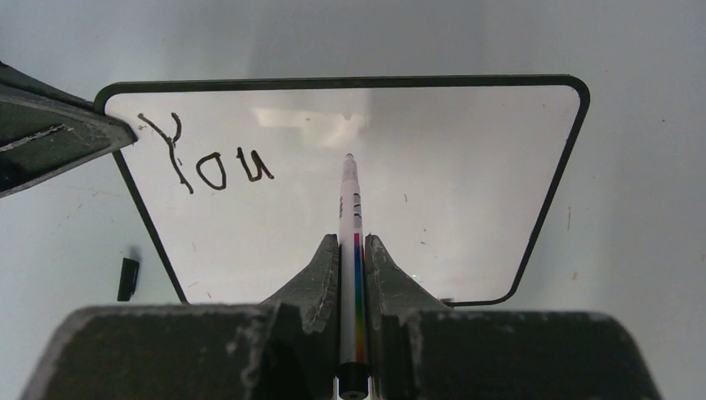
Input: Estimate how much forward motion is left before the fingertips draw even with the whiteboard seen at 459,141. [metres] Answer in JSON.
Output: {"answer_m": 0.090}
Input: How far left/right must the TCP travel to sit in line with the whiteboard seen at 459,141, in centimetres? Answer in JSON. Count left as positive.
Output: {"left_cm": -6.6}
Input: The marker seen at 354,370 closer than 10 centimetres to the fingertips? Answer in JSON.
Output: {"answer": true}
